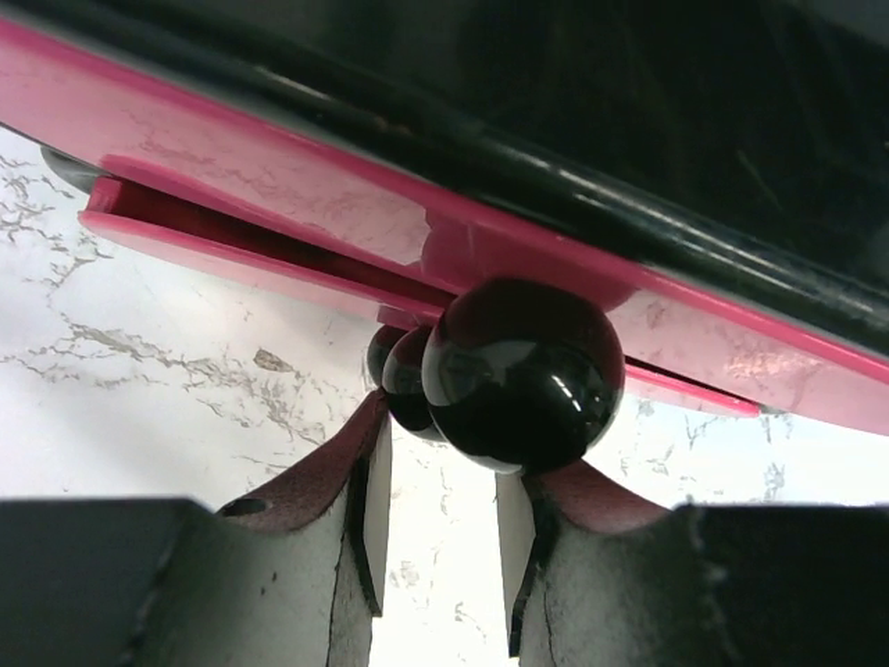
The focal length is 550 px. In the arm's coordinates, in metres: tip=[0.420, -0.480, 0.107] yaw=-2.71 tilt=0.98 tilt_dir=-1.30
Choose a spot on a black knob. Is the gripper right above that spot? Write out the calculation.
Black knob: pixel (522, 360)
Where the gripper would land: (446, 404)
Gap right in the picture ≈ -0.006 m (measured in the arm's xy plane; from this camera angle, the point appears right of the landing spot)
Gap up in the picture ≈ 0.008 m
Picture right, in the arm's axes = (cos(yaw), sin(yaw)) = (cos(-2.71), sin(-2.71)) = (-0.908, -0.418)
Picture up, in the arm's axes = (-sin(yaw), cos(yaw)) = (0.418, -0.908)
Move = gap right * picture right + gap up * picture up = -0.006 * (-0.908, -0.418) + 0.008 * (0.418, -0.908) = (0.009, -0.005) m
New position = tip + move = (0.420, -0.480) + (0.009, -0.005) = (0.429, -0.485) m
Length of the move = sqrt(0.009^2 + (-0.005)^2) = 0.010 m
Lined up (within 0.02 m)? 0.010 < 0.02, so yes
